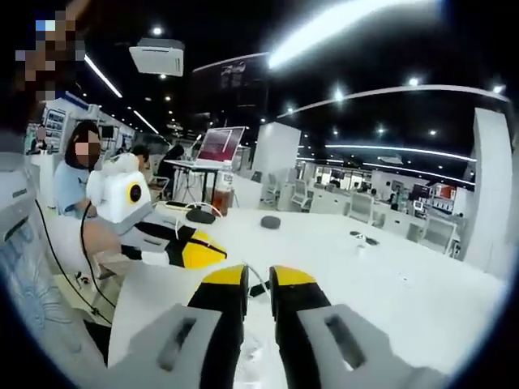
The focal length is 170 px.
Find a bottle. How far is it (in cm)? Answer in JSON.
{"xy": [222, 198], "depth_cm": 62.8}
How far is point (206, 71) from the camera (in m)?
0.883
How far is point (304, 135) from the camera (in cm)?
544.8
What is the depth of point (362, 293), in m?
0.259
